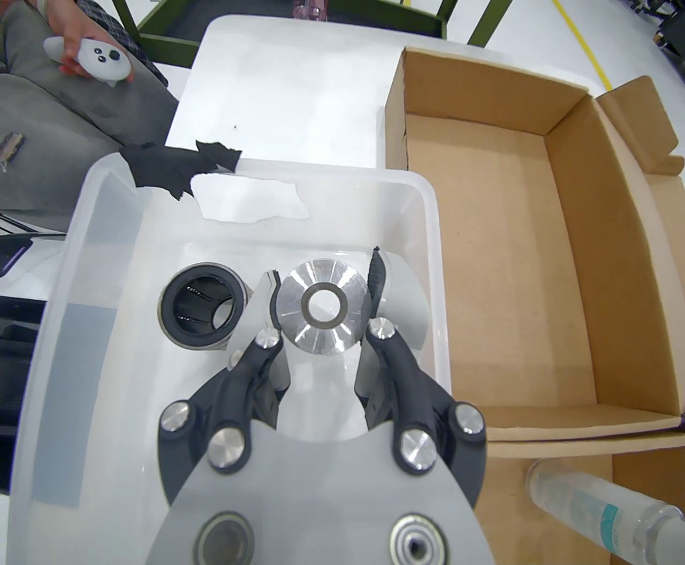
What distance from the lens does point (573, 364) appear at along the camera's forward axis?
8.82 inches

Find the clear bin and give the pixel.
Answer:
(436, 277)

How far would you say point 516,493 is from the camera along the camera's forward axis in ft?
0.624

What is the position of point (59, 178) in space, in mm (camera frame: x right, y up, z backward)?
(-424, 144, -363)

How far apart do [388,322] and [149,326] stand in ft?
0.675

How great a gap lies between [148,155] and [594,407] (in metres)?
0.380

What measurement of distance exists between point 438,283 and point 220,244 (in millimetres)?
187

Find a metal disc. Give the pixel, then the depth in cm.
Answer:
(342, 327), 10.8 cm

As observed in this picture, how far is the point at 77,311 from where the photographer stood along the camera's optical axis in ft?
0.399

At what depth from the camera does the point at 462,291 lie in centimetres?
23.6

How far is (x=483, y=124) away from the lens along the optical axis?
298mm

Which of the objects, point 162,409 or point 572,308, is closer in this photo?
point 162,409

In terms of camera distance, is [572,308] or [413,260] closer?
[413,260]

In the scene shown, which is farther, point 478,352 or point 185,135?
point 185,135

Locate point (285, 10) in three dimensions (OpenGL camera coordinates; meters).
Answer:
(-0.125, 0.663, -0.606)

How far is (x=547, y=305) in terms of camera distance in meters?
0.239

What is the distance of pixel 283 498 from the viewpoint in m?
0.050

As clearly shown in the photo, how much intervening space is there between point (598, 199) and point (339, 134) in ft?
0.903

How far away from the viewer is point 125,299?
20.8cm
